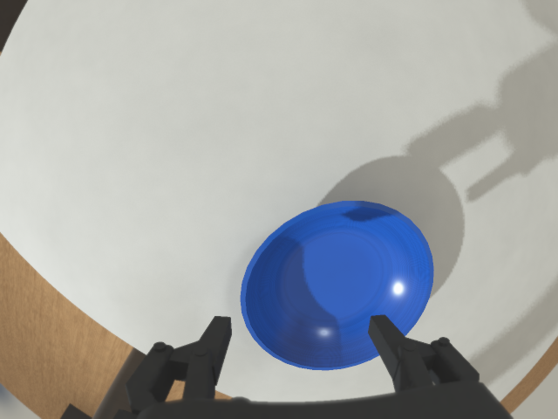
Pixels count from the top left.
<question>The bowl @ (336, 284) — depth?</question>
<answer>17.1 cm</answer>
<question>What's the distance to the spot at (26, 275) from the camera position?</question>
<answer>118.2 cm</answer>
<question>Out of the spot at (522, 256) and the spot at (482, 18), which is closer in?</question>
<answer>the spot at (482, 18)</answer>
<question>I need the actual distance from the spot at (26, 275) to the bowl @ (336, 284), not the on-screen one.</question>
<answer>205.9 cm</answer>
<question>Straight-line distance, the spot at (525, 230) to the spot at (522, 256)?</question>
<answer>2.7 cm</answer>
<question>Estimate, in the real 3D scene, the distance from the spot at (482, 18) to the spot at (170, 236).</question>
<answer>29.0 cm</answer>
